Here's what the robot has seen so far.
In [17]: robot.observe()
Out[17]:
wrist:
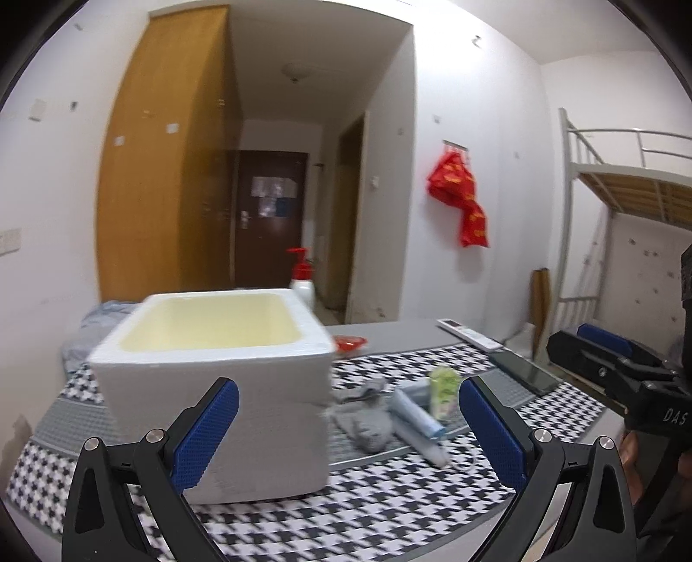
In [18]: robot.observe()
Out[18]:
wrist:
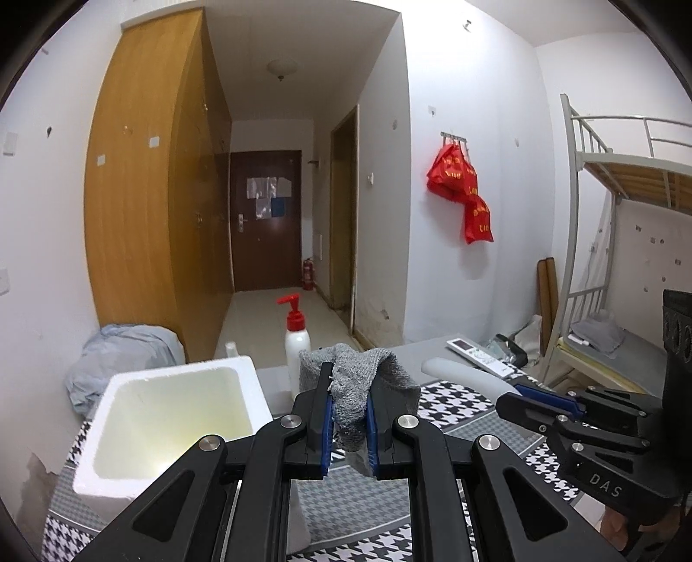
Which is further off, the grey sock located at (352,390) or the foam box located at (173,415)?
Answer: foam box
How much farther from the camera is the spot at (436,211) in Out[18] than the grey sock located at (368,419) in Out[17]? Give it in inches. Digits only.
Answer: 43.0
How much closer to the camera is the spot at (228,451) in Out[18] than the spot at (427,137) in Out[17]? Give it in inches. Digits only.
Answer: 49.3
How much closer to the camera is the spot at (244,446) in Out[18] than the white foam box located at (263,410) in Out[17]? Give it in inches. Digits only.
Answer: 3.7
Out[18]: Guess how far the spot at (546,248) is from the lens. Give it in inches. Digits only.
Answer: 72.5
